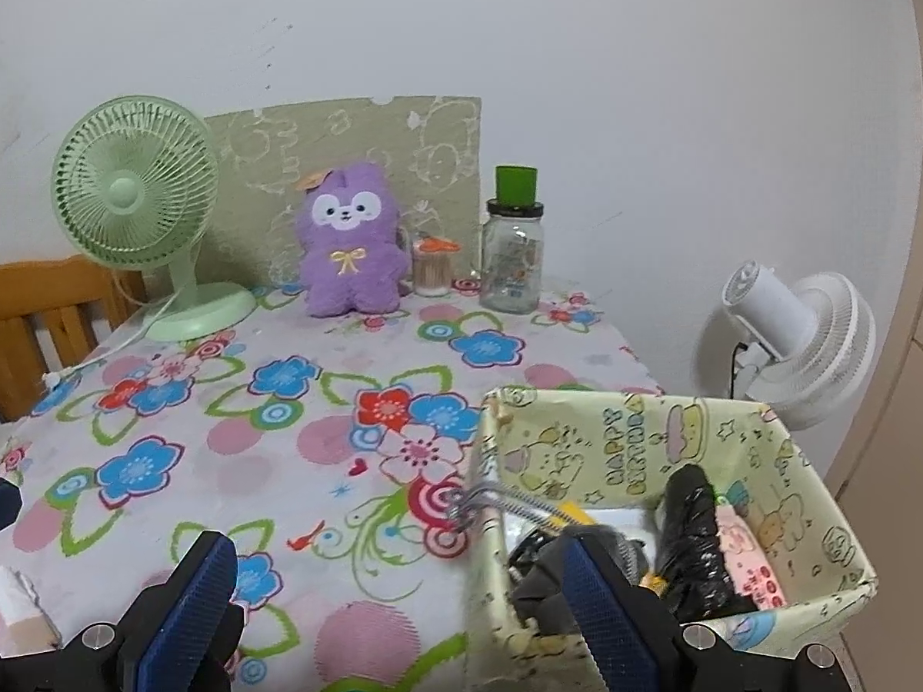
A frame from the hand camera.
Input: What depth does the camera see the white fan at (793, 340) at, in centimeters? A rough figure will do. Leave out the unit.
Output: 54
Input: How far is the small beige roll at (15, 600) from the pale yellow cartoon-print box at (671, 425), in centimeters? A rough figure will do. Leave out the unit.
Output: 45
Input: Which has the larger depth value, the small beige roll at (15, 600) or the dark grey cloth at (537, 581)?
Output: small beige roll
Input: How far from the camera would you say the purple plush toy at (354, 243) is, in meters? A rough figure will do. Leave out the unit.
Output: 0.57
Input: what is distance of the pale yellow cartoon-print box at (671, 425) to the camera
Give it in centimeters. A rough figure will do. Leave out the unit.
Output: 25
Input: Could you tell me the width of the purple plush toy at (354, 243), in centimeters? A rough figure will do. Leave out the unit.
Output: 13
